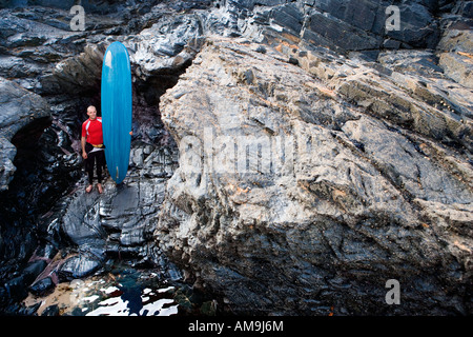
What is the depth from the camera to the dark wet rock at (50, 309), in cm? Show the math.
Edge pixels: (40, 314), (59, 314)
True span parallel to the image plane ~ 24.4 cm
Span in pixels = 59 - 40 = 19 px
Focal length ~ 300 px
Distance from the camera = focal length * true span / span in pixels = 300 * 24.4 / 19 = 385.3 cm
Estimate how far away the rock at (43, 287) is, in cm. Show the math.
Edge pixels: (32, 294), (53, 280)
True span parallel to the image plane ~ 36.2 cm
Span in pixels = sqrt((53 - 32)**2 + (294 - 280)**2) = 25 px
Distance from the camera = focal length * true span / span in pixels = 300 * 36.2 / 25 = 434.4 cm
